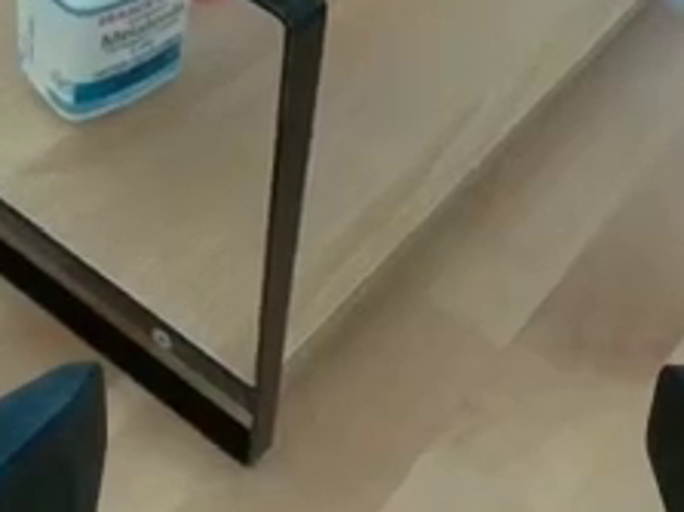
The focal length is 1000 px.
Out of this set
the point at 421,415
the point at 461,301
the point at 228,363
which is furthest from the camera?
the point at 461,301

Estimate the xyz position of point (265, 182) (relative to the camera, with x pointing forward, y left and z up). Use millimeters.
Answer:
(333, 26, 25)

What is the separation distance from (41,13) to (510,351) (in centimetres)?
19.6

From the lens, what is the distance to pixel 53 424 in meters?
0.089

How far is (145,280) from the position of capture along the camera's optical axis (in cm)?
30.1

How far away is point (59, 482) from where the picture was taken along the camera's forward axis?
0.091 meters

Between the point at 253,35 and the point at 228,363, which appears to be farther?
the point at 253,35

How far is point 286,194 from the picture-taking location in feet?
0.709

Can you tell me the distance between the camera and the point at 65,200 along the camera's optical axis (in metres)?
0.317

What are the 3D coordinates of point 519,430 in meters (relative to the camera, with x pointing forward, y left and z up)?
(0.337, -0.059, -0.059)

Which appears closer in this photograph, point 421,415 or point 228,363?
point 228,363

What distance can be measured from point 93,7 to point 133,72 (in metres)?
0.035

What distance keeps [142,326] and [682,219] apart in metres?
0.225

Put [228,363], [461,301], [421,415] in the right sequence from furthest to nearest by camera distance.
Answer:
[461,301] → [421,415] → [228,363]

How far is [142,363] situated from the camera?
0.331 m

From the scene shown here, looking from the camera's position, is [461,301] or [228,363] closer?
[228,363]

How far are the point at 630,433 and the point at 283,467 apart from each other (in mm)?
119

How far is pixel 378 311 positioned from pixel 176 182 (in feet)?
0.287

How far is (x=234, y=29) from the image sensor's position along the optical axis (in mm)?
378

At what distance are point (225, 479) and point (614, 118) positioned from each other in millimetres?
240

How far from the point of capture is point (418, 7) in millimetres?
400

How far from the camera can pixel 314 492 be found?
12.35 inches

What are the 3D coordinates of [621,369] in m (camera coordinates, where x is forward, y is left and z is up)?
(0.357, -0.098, -0.040)
